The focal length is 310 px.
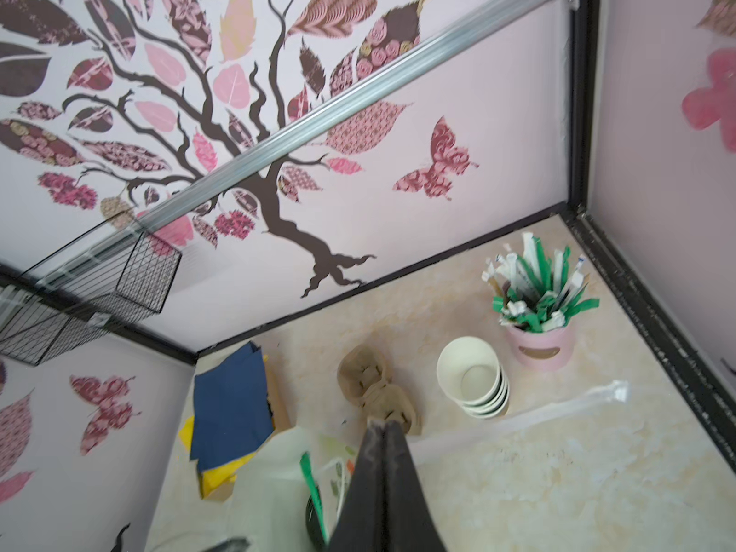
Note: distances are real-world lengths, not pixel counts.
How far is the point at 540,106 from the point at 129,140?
745 millimetres

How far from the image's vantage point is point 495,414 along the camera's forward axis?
0.482 meters

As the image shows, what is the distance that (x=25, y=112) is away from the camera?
1.644 ft

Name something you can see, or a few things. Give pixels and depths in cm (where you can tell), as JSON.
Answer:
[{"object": "white wrapped straw", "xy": [551, 410], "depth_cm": 50.3}, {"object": "takeout coffee", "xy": [312, 516]}, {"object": "brown pulp carrier", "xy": [374, 382], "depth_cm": 65.7}]

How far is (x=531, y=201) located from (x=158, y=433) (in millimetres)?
1157

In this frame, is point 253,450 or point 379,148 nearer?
point 379,148

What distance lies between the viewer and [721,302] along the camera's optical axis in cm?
39.8

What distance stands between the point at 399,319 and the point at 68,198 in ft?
2.310

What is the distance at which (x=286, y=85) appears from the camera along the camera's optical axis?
50.0 cm

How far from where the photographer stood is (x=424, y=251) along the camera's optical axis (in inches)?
31.89

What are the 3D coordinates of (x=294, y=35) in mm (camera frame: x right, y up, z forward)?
(-108, 334, 448)

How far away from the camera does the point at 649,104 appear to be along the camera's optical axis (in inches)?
15.24

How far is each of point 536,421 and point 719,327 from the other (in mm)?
287

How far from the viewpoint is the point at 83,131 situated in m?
0.531

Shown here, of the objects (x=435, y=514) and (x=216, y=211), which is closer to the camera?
(x=435, y=514)

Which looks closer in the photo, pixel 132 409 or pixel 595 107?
pixel 595 107

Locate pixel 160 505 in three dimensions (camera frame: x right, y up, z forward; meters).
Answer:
(-0.496, -0.518, 0.797)

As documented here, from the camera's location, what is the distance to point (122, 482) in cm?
82.2
